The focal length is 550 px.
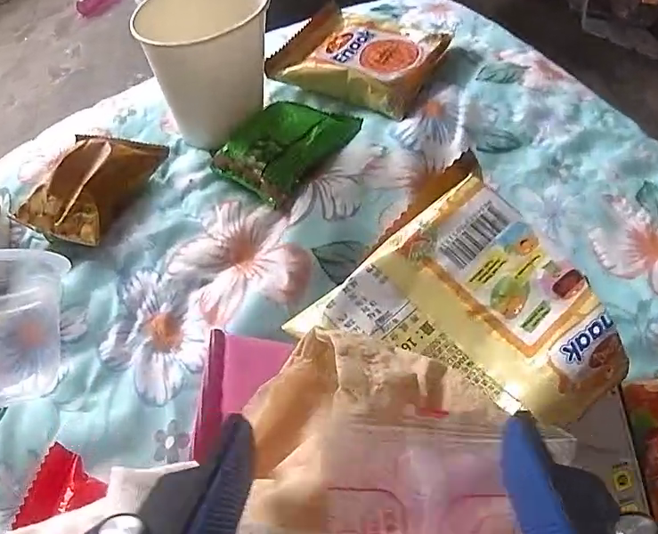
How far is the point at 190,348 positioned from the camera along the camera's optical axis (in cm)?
23.8

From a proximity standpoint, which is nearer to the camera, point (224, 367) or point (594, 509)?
point (594, 509)

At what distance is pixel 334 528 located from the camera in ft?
0.350

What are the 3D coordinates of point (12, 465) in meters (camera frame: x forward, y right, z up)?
(0.208, -0.148, -0.088)

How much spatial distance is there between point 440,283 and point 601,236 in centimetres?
12.3

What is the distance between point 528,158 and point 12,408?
29.8cm

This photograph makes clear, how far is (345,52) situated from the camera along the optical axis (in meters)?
0.329

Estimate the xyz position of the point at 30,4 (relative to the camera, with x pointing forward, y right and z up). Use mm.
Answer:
(1550, -1062, 916)

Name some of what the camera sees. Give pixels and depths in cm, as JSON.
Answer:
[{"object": "floral quilt", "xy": [218, 277], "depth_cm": 25.9}, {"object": "paper cup", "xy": [205, 54], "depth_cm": 24.9}, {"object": "yellow packet", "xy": [476, 295], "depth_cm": 17.9}, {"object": "green wrapper", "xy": [285, 148], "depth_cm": 28.8}, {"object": "brown wrapper", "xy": [85, 188], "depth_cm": 27.1}, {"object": "snack packet", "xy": [365, 59], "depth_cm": 32.3}]

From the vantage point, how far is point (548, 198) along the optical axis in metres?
0.270

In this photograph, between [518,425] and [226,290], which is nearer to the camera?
[518,425]

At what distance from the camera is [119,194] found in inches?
11.25

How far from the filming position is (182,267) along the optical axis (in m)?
0.264

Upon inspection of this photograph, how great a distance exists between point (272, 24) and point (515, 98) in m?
0.772

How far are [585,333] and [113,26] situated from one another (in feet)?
5.087

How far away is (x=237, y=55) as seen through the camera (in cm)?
26.1

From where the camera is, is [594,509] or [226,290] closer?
[594,509]

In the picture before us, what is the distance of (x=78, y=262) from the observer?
266 millimetres
